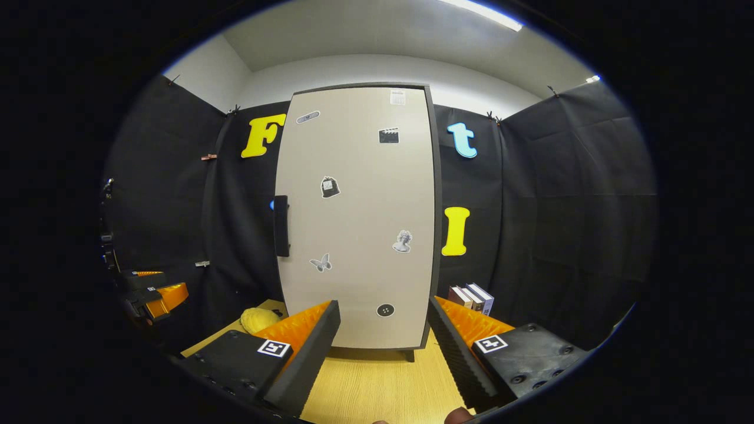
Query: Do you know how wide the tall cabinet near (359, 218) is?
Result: Looks like 0.322 m.
